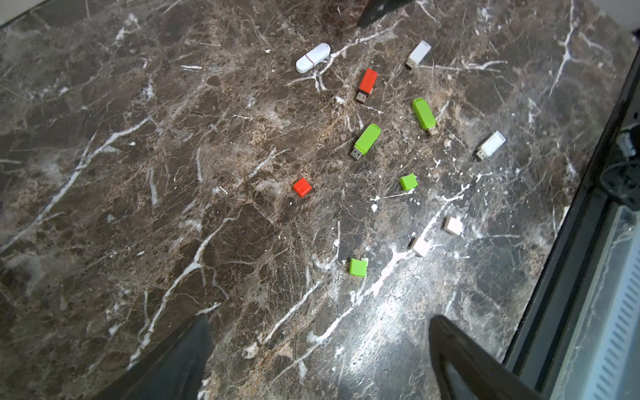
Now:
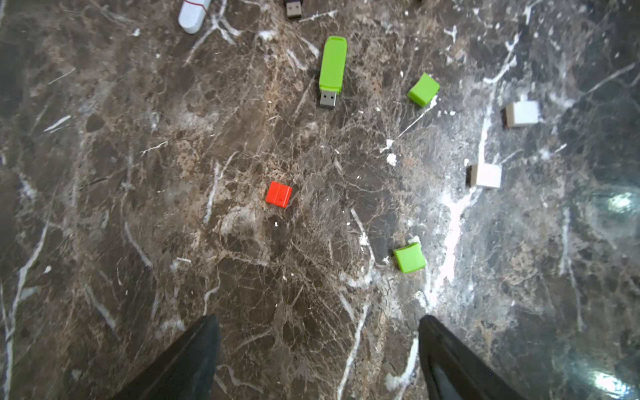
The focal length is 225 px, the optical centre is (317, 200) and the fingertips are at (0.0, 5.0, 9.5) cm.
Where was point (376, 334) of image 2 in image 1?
[316, 302]
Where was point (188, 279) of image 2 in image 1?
[219, 203]
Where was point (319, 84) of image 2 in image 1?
[355, 144]
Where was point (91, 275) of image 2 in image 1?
[159, 164]
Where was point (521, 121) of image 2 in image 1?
[451, 229]
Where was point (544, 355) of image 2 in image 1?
[407, 370]
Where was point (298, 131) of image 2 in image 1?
[330, 160]
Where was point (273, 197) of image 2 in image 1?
[298, 187]
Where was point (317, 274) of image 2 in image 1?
[299, 246]
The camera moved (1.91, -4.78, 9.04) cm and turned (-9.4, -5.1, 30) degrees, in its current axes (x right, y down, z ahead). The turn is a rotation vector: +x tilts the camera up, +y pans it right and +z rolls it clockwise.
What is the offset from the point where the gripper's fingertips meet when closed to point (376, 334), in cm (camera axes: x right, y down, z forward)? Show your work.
Match in image 1: (316, 302)
Lens distortion: small
Without the rotation = (316, 302) rotated by (9.4, 5.1, -30) degrees = (375, 245)
Shift in y = 245 - 334 = -89 px
Pixels from centre = 245 - 200 = 45 px
Depth = (focal length * move down - pixels from centre * move ahead) / shift = (225 * (-4.78) - 45 * 9.04) / (-89) = (-1075.5 - 406.8) / (-89) = -1482.3 / (-89) = 16.7 cm
Right of the camera: about 4.4 cm
Down from the camera: about 9.4 cm
Offset = (right, down, depth) - fingertips = (4.4, 9.4, 16.7) - (0.0, 5.0, 9.5) = (4.4, 4.4, 7.2) cm
Between the fingers? no
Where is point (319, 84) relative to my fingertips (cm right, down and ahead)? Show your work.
Match in image 1: (355, 144)
Lens distortion: small, but non-square pixels can throw off triangulation
Depth by eye: about 18.2 cm
Right of the camera: about 0.2 cm
Down from the camera: about -8.8 cm
Offset = (right, down, depth) - fingertips = (0.2, -8.8, 18.2) - (0.0, 5.0, 9.5) = (0.2, -13.8, 8.7) cm
Between the fingers? no
